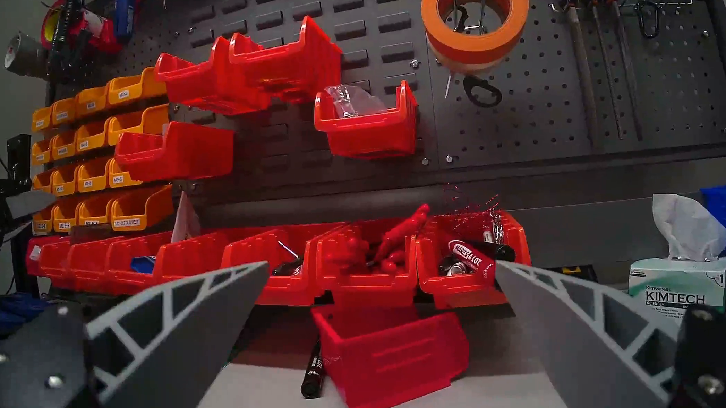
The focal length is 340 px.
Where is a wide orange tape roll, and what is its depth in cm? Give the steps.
Location: (463, 53)
Edges: (425, 28), (529, 2)
Apparent span = √((529 − 425)² + (28 − 2)²) = 107 px
Actual span ≈ 11.6 cm
Distance from the camera = focal length × actual span / apparent span = 340 × 11.6 / 107 = 36.9 cm
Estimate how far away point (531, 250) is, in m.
0.439
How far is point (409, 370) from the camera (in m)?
0.303
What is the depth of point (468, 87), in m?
0.476
